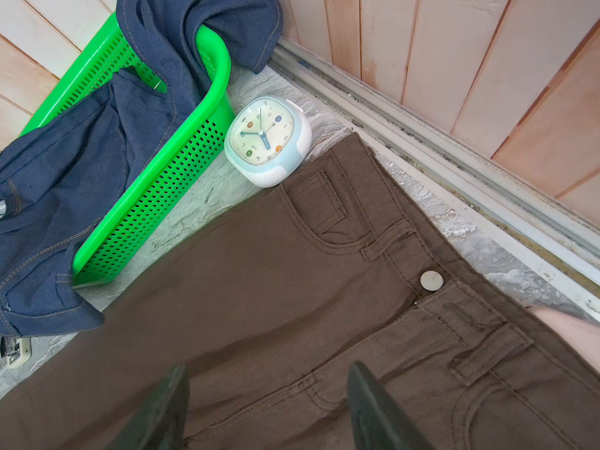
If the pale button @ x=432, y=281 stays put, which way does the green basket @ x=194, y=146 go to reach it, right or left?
right
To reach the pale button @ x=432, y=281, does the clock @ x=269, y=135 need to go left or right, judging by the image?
right
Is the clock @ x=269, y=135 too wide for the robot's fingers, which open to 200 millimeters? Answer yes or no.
no
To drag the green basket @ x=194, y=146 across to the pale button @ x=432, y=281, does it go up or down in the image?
down
